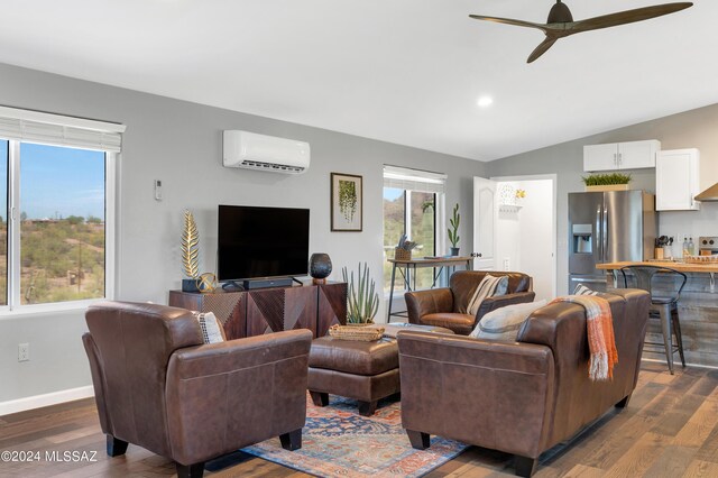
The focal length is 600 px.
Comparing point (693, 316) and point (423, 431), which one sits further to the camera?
point (693, 316)

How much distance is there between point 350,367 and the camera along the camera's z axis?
3857mm

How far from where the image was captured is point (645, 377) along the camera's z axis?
16.4 feet

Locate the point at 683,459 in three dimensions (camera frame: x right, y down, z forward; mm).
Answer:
(1723, 1169, 3186)

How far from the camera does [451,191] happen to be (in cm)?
820

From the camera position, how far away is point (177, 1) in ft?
11.4

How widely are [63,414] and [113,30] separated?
2.51 metres

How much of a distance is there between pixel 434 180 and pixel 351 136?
1699 mm

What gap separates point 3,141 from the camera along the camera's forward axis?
13.5 feet

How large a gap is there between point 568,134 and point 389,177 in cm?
254

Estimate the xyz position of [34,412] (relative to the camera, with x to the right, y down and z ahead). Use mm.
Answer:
(-2182, 1165, 4035)

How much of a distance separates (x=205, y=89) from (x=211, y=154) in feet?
1.93

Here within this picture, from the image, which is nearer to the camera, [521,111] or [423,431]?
[423,431]

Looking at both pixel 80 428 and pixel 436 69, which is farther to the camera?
pixel 436 69

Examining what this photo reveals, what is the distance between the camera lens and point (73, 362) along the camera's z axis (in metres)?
4.35

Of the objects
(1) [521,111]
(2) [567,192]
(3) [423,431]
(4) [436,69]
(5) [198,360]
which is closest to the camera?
(5) [198,360]

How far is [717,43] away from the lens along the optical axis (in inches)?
200

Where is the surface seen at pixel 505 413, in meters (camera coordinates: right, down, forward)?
(0.72, 0.85, 2.94)

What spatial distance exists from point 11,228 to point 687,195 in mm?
6979

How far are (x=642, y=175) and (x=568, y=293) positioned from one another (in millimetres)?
1771

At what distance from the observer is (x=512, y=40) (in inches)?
185

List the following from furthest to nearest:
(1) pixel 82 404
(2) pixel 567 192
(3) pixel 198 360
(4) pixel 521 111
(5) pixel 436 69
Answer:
1. (2) pixel 567 192
2. (4) pixel 521 111
3. (5) pixel 436 69
4. (1) pixel 82 404
5. (3) pixel 198 360

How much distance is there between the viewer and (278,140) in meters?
5.41
